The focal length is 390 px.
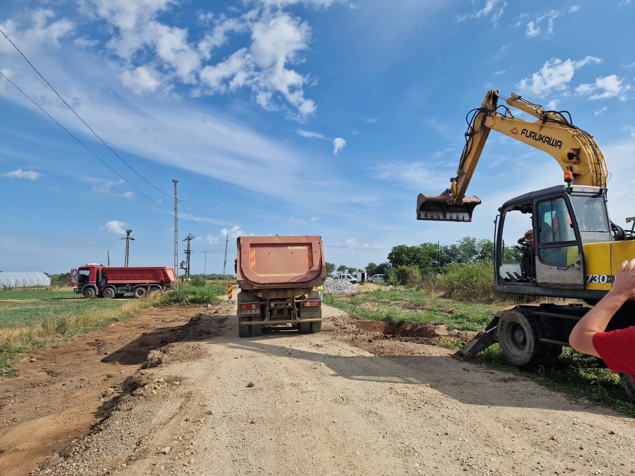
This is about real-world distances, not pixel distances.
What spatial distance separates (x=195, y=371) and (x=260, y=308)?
154 inches

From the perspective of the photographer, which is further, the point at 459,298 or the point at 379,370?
the point at 459,298

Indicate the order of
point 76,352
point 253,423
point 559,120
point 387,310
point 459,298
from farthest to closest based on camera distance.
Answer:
point 459,298, point 387,310, point 76,352, point 559,120, point 253,423

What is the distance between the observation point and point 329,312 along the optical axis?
18453 mm

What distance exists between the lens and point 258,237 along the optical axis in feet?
37.2

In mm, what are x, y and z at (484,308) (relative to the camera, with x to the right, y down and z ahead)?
(7142, 3023, 16812)

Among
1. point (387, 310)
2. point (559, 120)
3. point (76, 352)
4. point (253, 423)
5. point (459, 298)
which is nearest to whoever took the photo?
point (253, 423)

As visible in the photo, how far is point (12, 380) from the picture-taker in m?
8.27

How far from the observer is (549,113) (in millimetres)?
7598

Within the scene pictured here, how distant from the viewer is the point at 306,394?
5621 mm

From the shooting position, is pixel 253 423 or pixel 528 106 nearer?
pixel 253 423

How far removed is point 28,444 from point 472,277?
71.0 ft

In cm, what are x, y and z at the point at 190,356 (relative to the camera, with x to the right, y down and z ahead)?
(-277, 258, 858)

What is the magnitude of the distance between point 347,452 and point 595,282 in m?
4.33

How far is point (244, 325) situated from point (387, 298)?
15.0 meters

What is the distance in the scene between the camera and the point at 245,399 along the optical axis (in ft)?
18.1

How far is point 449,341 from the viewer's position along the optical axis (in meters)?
9.56

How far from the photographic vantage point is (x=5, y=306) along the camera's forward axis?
26406 mm

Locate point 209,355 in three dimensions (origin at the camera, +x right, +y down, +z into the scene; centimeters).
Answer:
(-240, 259, 872)

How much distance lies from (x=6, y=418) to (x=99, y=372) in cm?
275

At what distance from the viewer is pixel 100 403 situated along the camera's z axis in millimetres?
6578

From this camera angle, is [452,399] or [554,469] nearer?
[554,469]

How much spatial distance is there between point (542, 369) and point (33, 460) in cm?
741
